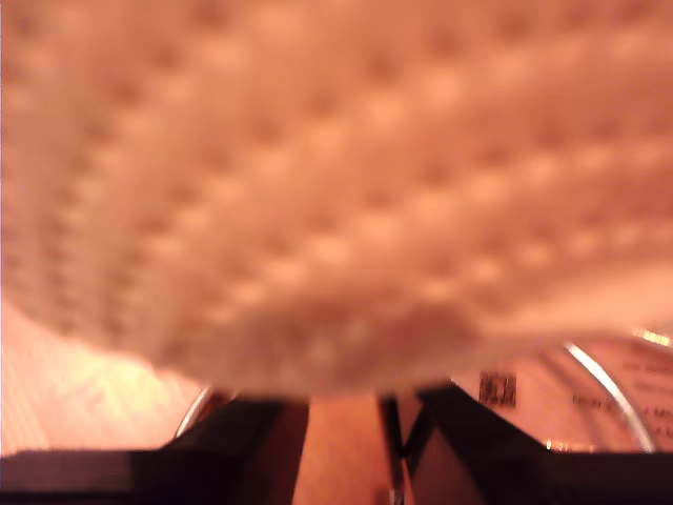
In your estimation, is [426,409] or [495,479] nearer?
[495,479]

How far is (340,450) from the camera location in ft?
0.49

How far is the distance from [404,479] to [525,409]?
4.7cm

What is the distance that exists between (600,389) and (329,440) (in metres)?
0.09

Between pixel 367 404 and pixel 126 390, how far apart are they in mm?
86

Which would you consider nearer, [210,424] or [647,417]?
[210,424]

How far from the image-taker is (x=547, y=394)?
6.34 inches

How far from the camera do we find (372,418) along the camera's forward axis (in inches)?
6.22

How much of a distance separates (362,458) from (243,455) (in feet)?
0.27

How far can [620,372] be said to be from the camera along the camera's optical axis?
16.5cm

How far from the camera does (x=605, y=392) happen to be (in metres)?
0.16

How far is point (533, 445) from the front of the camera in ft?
0.26

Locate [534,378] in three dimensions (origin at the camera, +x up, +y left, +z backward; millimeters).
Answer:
(-43, -66, -165)

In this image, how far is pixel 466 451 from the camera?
7.7 centimetres

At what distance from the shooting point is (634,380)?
163mm

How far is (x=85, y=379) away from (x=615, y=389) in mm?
186

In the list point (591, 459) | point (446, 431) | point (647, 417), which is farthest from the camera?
point (647, 417)

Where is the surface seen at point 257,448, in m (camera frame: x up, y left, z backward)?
(-0.033, 0.015, -0.080)

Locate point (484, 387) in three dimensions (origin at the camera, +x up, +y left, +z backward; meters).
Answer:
(-0.045, -0.048, -0.163)

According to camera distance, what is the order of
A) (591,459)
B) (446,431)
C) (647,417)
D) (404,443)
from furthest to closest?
(647,417)
(404,443)
(446,431)
(591,459)

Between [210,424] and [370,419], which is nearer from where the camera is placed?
[210,424]

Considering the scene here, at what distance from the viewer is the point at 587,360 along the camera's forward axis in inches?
6.63
